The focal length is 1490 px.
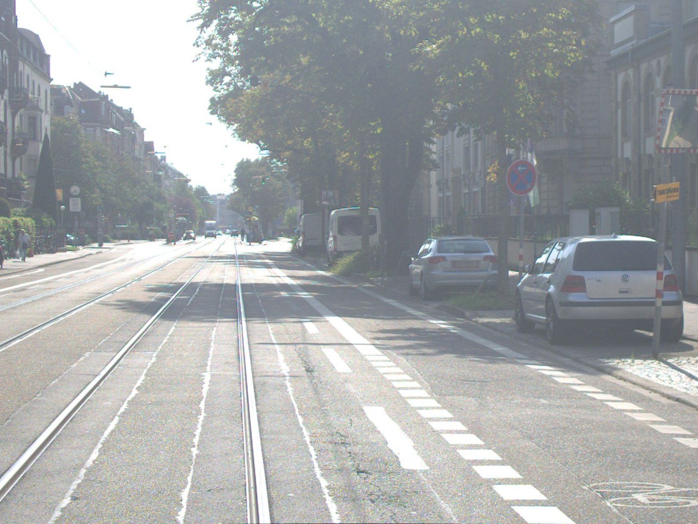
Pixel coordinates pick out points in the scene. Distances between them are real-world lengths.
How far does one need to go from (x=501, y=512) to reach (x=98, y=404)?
5.29 metres

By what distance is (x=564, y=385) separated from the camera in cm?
1459

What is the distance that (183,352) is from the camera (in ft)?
57.7

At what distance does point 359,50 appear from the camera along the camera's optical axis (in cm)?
4739

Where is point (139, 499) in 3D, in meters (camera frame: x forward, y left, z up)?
(8.17, 1.14, -1.29)

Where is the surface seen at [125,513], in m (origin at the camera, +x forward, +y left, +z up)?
(7.85, 1.17, -1.31)

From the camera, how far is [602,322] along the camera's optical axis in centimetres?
1899

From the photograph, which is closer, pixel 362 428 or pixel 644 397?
pixel 362 428

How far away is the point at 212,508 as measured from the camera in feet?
26.4

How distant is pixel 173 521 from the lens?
24.7ft

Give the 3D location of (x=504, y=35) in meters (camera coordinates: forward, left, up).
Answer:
(29.52, -3.06, 4.44)

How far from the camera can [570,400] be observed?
1331 centimetres

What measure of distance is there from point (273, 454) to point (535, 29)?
63.7ft

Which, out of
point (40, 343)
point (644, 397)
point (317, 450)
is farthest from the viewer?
point (40, 343)

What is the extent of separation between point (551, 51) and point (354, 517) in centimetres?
1943

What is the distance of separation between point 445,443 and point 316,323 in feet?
39.9

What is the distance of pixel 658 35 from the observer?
182ft

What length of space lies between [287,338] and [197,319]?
4.13 m

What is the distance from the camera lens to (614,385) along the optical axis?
1477cm

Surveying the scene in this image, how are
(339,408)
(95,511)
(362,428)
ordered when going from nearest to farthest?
(95,511), (362,428), (339,408)

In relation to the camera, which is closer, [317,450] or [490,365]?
[317,450]

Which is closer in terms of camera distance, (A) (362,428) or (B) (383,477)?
(B) (383,477)

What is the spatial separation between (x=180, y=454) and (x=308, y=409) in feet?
8.74
